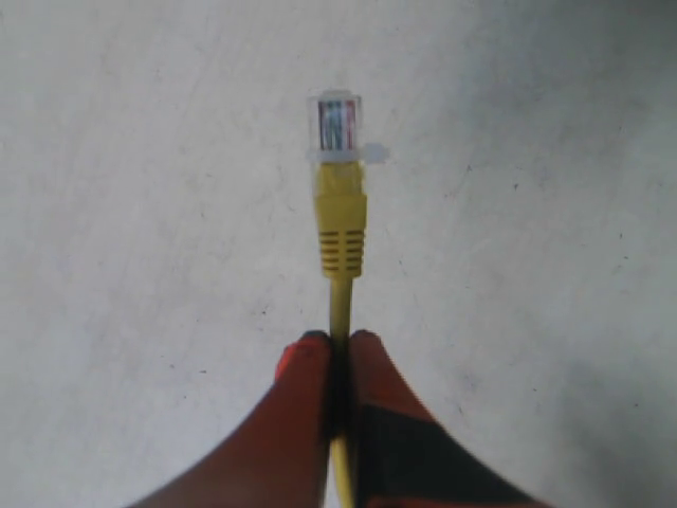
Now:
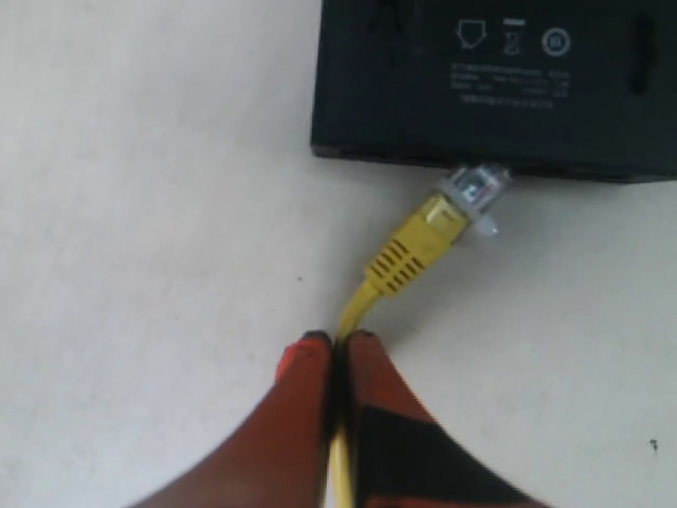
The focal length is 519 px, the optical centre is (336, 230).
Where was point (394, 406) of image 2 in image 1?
on the gripper
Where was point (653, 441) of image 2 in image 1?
out of view
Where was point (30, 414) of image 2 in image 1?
[352, 41]
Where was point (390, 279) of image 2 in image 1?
moved
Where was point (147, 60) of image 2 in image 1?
out of view
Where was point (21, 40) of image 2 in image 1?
out of view
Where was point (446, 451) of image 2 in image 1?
on the gripper
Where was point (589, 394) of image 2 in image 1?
out of view
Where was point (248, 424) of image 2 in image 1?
on the gripper
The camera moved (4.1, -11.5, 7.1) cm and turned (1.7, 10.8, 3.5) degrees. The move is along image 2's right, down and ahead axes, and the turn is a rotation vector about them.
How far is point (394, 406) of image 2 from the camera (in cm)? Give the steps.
Match in image 1: it moves with the camera, so can't triangulate
Depth: about 8.4 cm
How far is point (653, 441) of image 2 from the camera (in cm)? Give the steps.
Match in image 1: out of view, so can't triangulate
Depth: about 13.8 cm
